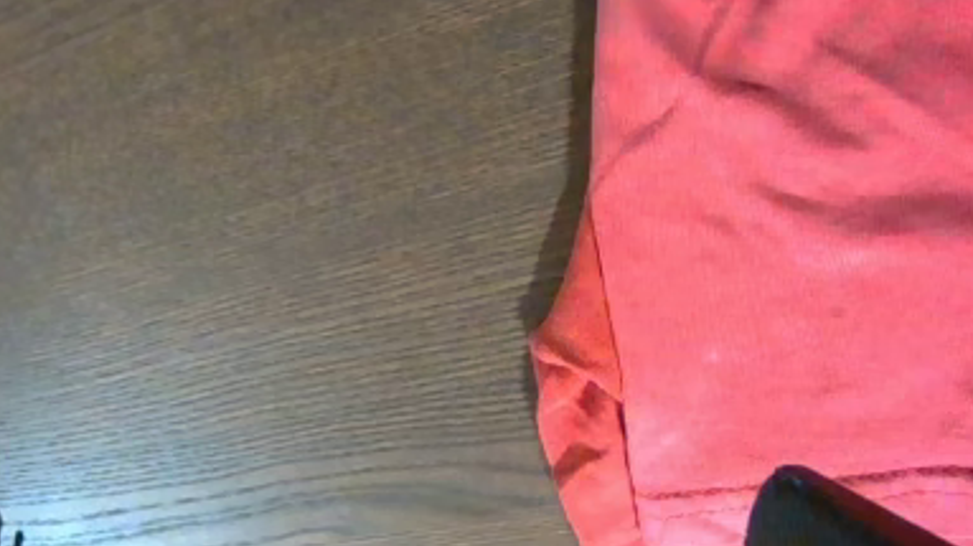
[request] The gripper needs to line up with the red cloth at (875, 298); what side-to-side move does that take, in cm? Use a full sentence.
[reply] The off-center distance of the red cloth at (875, 298) from the gripper centerline is 11.8 centimetres right.
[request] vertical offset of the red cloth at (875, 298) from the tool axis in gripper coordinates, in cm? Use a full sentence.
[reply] The up/down offset of the red cloth at (875, 298) from the tool axis, in the gripper's own frame, is 2.9 centimetres down.
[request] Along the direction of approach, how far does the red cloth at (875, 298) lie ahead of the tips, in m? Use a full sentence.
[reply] The along-axis distance from the fingertips to the red cloth at (875, 298) works out to 0.094 metres.
